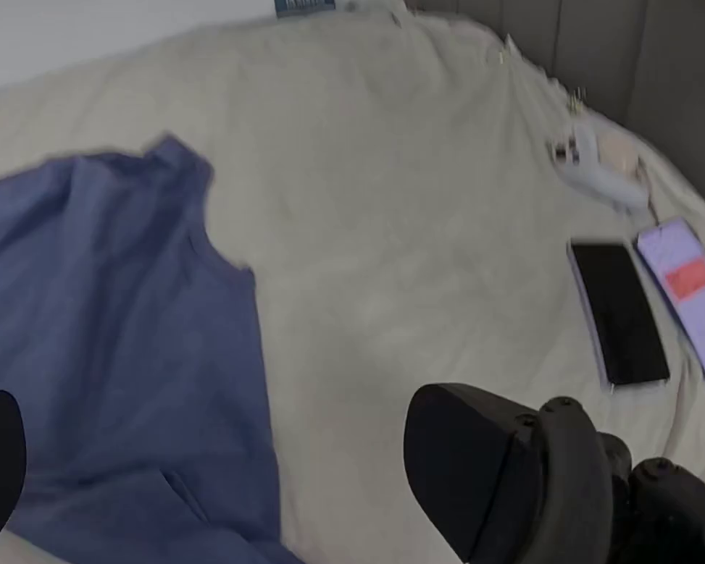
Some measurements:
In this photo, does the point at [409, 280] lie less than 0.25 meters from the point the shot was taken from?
No.
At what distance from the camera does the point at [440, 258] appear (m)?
~0.373 meters.
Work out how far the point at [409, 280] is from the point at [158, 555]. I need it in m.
~0.276 meters.
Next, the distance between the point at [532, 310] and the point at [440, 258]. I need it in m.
~0.094 meters.
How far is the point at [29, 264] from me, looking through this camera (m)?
~0.335 meters.
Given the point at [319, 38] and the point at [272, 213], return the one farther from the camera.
The point at [319, 38].
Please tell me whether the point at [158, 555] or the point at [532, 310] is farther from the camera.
The point at [532, 310].
